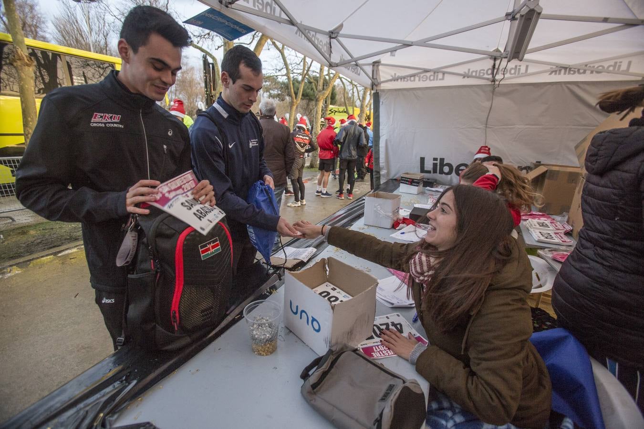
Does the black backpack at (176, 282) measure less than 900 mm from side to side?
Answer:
yes
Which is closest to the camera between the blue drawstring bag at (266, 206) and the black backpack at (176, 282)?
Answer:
the black backpack
